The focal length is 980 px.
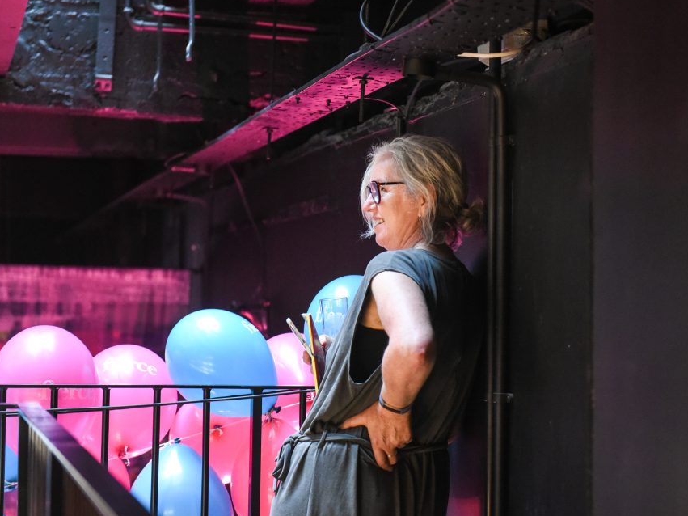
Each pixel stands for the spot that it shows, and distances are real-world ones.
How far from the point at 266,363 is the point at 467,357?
3.80ft

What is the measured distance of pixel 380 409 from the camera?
2258mm

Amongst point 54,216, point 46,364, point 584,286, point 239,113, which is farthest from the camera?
point 54,216

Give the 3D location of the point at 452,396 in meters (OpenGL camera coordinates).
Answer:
(0.27, -0.34, -2.42)

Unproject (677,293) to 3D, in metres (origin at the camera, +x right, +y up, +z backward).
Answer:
(0.61, -0.07, -1.78)

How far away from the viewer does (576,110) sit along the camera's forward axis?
224 centimetres

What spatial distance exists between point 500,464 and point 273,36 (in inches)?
109

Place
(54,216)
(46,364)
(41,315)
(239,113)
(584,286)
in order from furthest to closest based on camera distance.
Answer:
1. (54,216)
2. (41,315)
3. (239,113)
4. (46,364)
5. (584,286)

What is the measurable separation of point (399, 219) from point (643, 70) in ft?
2.57

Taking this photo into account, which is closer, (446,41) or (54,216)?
(446,41)

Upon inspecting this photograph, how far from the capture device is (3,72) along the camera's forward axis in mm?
4886

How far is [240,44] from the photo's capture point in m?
5.25

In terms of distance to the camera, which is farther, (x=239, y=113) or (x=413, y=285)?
(x=239, y=113)

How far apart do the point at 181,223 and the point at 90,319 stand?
124cm

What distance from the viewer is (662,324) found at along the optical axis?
182 centimetres

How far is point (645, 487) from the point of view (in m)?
1.87

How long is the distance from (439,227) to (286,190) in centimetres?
285

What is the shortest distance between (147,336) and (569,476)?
5.49 m

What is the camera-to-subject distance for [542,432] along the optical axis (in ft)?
7.77

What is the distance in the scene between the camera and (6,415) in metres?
2.72

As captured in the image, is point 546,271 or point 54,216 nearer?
point 546,271

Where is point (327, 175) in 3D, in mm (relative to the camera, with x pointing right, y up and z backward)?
(-78, 381, -4564)

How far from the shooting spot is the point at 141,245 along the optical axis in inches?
363
